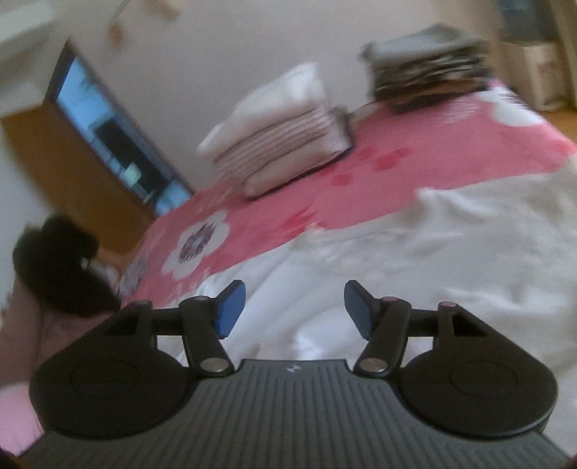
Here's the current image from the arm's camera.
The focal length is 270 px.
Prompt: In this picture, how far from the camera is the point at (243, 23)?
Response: 43.8 inches

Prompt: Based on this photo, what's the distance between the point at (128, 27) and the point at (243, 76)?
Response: 36.7 inches

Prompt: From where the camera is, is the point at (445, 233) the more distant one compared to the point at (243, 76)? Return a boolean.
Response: false

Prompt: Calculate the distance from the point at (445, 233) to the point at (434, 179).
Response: 4.3 inches

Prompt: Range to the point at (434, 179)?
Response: 13.3 inches

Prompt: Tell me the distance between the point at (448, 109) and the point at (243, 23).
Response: 48.4 inches

